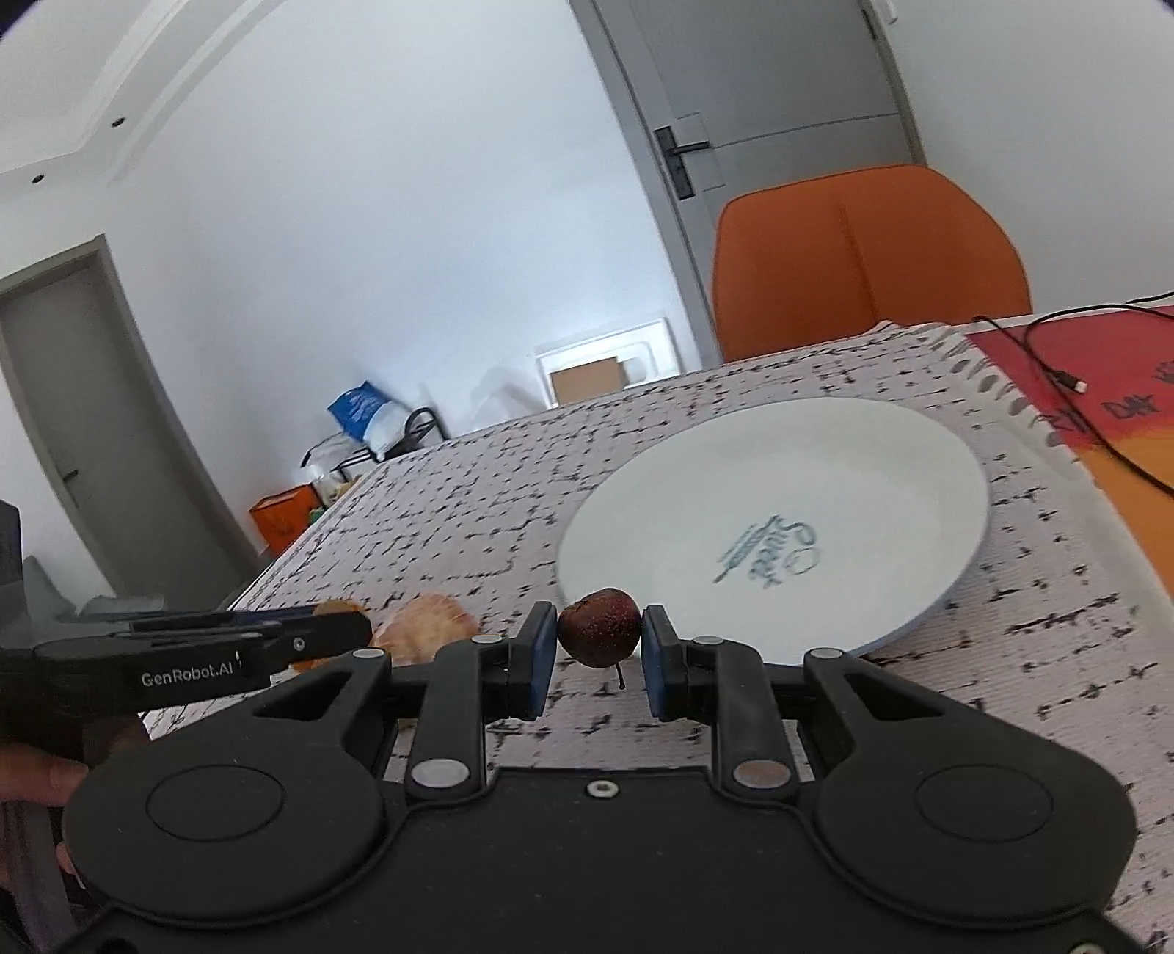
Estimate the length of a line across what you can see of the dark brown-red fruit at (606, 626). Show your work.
True size ≈ 2.1 cm
Edges: (566, 650), (637, 608)
Size in pixels = √((637 - 566)² + (650 - 608)²) = 82 px
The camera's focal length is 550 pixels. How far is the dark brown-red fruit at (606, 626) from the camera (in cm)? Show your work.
Depth = focal length · true size / size in pixels = 550 · 2.1 / 82 = 14.1 cm
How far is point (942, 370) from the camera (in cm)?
35.0
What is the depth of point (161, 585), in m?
1.946
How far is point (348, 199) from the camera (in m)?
1.646
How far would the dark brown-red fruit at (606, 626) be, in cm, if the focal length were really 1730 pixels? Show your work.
Depth = focal length · true size / size in pixels = 1730 · 2.1 / 82 = 44.3 cm
